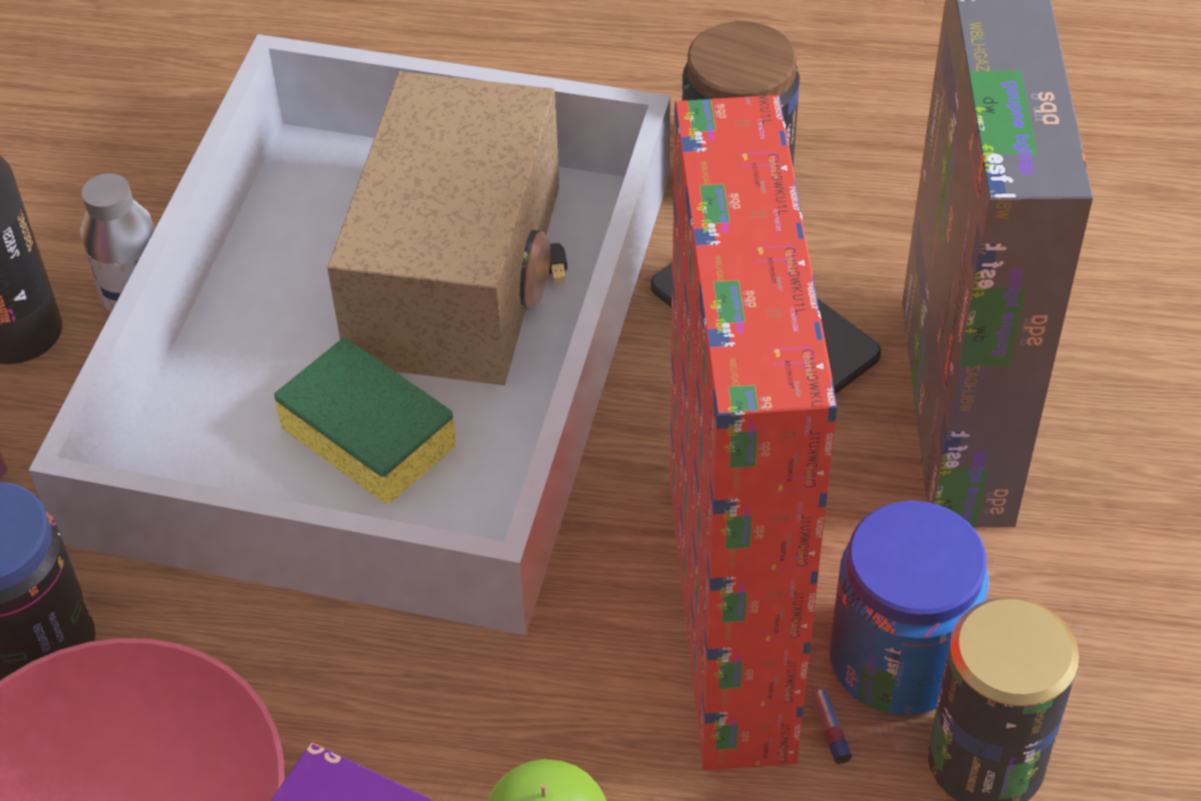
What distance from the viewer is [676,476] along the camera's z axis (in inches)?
47.87

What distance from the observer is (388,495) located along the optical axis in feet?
4.139

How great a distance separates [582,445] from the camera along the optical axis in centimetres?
129.0

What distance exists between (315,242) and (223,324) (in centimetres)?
9.3

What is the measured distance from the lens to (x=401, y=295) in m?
1.278

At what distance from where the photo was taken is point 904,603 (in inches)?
42.98

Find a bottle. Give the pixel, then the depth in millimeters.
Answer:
[113,234], 1306 millimeters

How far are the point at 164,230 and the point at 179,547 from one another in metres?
0.224

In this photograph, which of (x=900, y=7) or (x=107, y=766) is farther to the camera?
(x=900, y=7)

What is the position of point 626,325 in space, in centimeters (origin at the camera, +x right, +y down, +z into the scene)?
(1.7, -5.0, 136.5)

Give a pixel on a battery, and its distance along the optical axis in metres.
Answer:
[831,727], 1.155 metres

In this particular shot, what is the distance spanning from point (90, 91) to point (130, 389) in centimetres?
32.8

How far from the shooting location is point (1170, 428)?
130.1 cm

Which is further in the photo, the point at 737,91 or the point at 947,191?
the point at 737,91

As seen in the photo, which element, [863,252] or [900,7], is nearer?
[863,252]

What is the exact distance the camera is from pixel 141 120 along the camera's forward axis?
59.15 inches

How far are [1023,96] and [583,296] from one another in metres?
0.390

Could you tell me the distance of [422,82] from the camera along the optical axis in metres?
1.377

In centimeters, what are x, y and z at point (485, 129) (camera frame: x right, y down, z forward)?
(-7.6, -17.9, 134.6)
